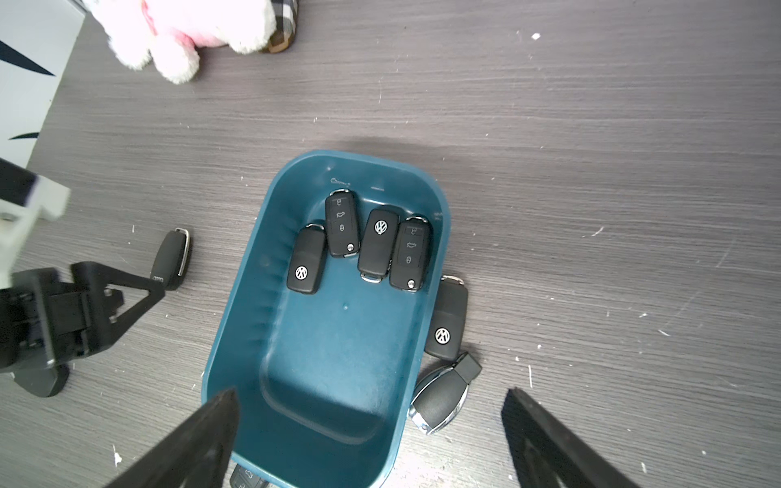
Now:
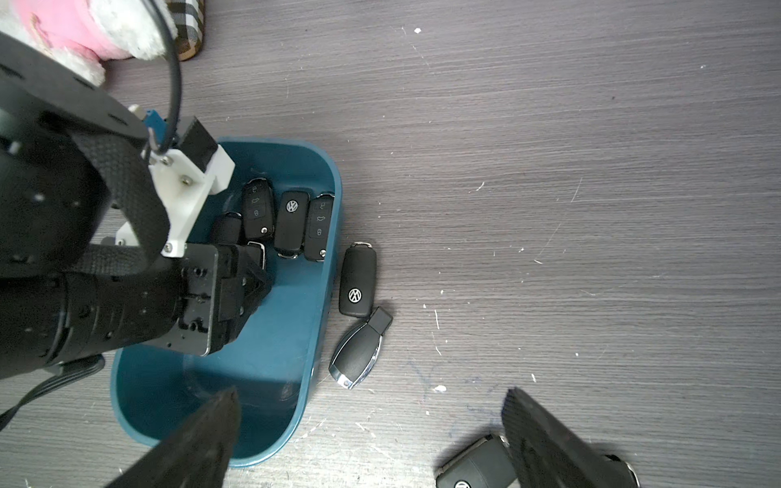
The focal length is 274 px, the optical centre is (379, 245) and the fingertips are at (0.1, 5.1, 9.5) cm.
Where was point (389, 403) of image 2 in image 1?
[467, 456]
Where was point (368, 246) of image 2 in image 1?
[459, 282]
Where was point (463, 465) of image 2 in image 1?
out of view
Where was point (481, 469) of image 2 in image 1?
out of view
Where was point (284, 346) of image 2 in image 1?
[359, 372]
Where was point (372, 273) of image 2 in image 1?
[462, 313]
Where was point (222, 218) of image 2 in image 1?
[304, 230]
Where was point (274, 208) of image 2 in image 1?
[359, 225]
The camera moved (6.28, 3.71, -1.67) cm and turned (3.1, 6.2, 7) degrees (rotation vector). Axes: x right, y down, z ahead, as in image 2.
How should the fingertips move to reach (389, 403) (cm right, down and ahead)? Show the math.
Same point in image 1: (467, 456)
Lens distortion: small
Corrected for the turn = (467, 456) rotated by (-3.1, -6.2, -7) degrees = (464, 462)
Disparity in x = 464 - 389 = 75 px
Pixels from centre = 464 - 379 = 85 px
Depth = (focal length * move right - pixels from centre * move ahead) / disparity = (274 * 6.28 - 85 * (-1.67)) / 75 = (1720.72 - (-141.95)) / 75 = 1862.67 / 75 = 24.8 cm
Right of the camera ~ 0.9 cm
Down from the camera ~ 13.4 cm
Offset = (right, down, depth) - fingertips = (0.9, 13.4, 24.8) - (0.1, 5.1, 9.5) = (0.8, 8.3, 15.3) cm
Between the fingers? no
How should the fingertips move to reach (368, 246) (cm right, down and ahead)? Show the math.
Same point in image 1: (459, 282)
Lens distortion: small
Corrected for the turn = (459, 282) rotated by (-3.1, -6.2, -7) degrees = (433, 288)
Disparity in x = 433 - 368 = 65 px
Pixels from centre = 433 - 379 = 54 px
Depth = (focal length * move right - pixels from centre * move ahead) / disparity = (274 * 6.28 - 54 * (-1.67)) / 65 = (1720.72 - (-90.18)) / 65 = 1810.9 / 65 = 27.9 cm
Right of the camera = (x - centre x) * depth / focal length = (368 - 379) * 27.9 / 274 = -1.1 cm
Down from the camera = (y - centre y) * depth / focal length = (246 - 245) * 27.9 / 274 = 0.1 cm
Offset = (right, down, depth) - fingertips = (-1.1, 0.1, 27.9) - (0.1, 5.1, 9.5) = (-1.2, -5.0, 18.4) cm
Between the fingers? no
